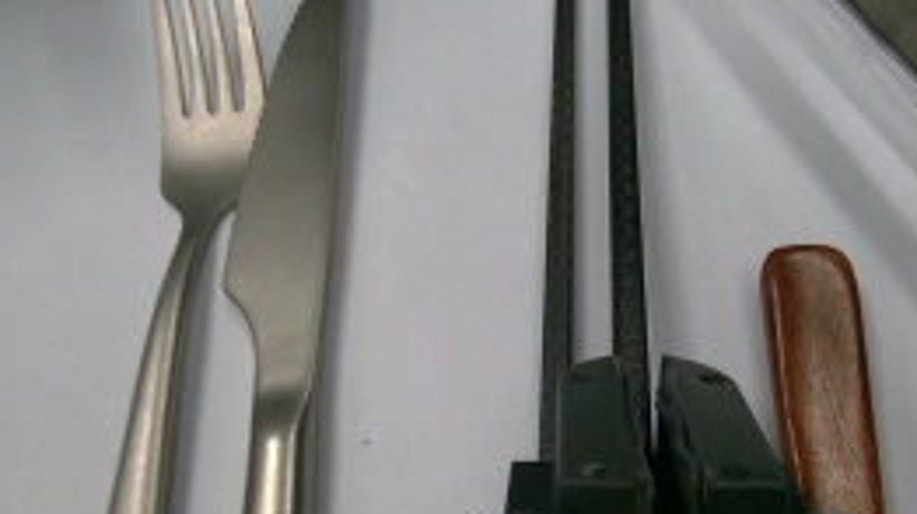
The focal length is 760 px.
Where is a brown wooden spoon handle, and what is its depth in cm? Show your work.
Location: (806, 284)
Edges: (774, 394), (867, 382)
Apparent span = sqrt((867 - 774)^2 + (394 - 382)^2) = 94 px
True span ≈ 1.5 cm
Distance from the camera = focal length * true span / apparent span = 760 * 1.5 / 94 = 12.1 cm
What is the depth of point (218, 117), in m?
0.168
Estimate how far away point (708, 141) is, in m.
0.155
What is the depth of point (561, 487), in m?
0.074
